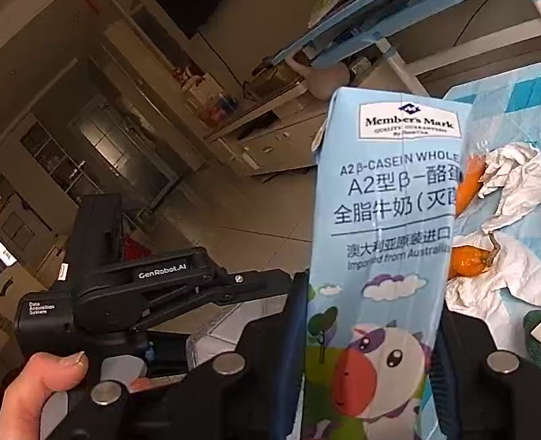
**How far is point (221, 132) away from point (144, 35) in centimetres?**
The straight-line distance between point (221, 132) and point (144, 35) is 146 centimeters.

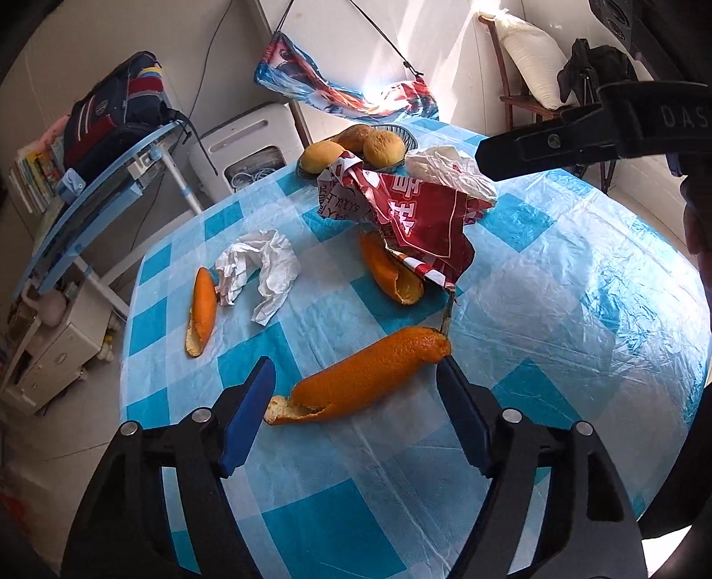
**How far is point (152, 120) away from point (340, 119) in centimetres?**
The straight-line distance between point (152, 120) and point (340, 119) is 57 centimeters.

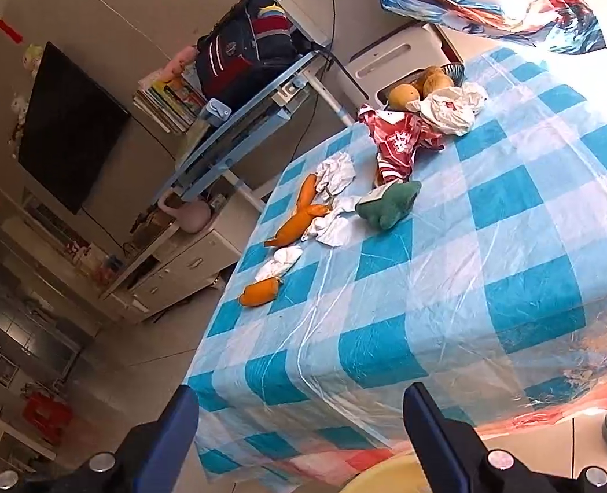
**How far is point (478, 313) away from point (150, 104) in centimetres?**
The straight-line distance between point (478, 313) and point (150, 104) is 151 centimeters.

